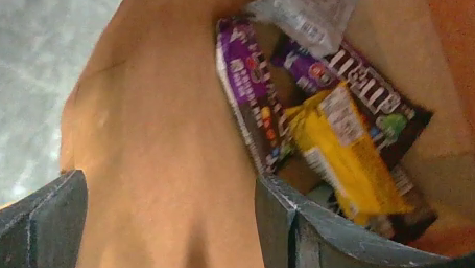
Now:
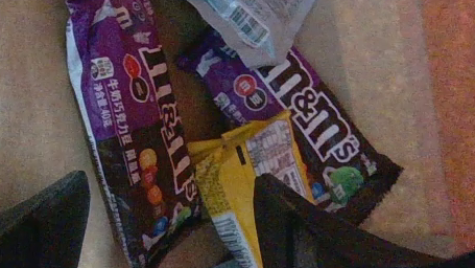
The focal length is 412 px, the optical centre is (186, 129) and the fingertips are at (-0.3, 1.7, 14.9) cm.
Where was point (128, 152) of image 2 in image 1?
[255, 109]
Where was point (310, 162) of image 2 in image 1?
[366, 115]
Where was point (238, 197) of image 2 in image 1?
[319, 137]
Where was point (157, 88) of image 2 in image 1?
[263, 75]
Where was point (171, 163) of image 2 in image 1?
[277, 117]
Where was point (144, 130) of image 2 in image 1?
[261, 98]
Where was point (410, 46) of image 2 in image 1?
[426, 29]
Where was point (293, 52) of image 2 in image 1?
[345, 44]
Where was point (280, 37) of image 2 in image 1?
[333, 35]
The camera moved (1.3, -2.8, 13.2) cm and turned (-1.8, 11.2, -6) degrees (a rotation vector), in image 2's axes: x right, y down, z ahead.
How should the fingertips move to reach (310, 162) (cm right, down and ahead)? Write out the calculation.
Match in image 1: (366, 115)
Lens distortion: small
With the camera's turn undone = (366, 115) rotated by (1.8, -11.2, 6) degrees = (278, 117)
Parallax in y = 117 - 162 = -45 px
Pixels from centre = 117 - 129 = -12 px
Depth = (focal length · move down - pixels from centre · move ahead) / parallax = (412 · (-2.8) - (-12) · 13.2) / (-45) = (-1153.6 - (-158.4)) / (-45) = -995.2 / (-45) = 22.1 cm
Right of the camera = (x - centre x) · depth / focal length = (310 - 186) · 22.1 / 412 = 6.7 cm
Down from the camera = (y - centre y) · depth / focal length = (162 - 129) · 22.1 / 412 = 1.8 cm
From the fingertips = (right, down, depth) - fingertips = (6.7, 1.8, 22.1) - (-0.3, 1.7, 14.9) = (7.0, 0.1, 7.2) cm
If I closed now, would that point be between the fingertips? no
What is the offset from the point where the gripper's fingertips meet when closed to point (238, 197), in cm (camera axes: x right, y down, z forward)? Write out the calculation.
Match in image 1: (319, 137)
Lens distortion: small
With the camera's turn undone = (319, 137) rotated by (1.8, -11.2, 6) degrees = (234, 133)
Parallax in y = 133 - 197 = -64 px
Pixels from centre = 133 - 129 = 4 px
Depth = (focal length · move down - pixels from centre · move ahead) / parallax = (412 · (-2.8) - 4 · 13.2) / (-64) = (-1153.6 - 52.8) / (-64) = -1206.4 / (-64) = 18.9 cm
Right of the camera = (x - centre x) · depth / focal length = (238 - 186) · 18.9 / 412 = 2.4 cm
Down from the camera = (y - centre y) · depth / focal length = (197 - 129) · 18.9 / 412 = 3.1 cm
From the fingertips = (right, down, depth) - fingertips = (2.4, 3.1, 18.9) - (-0.3, 1.7, 14.9) = (2.7, 1.4, 4.0) cm
If I closed now, would that point be between the fingertips? no
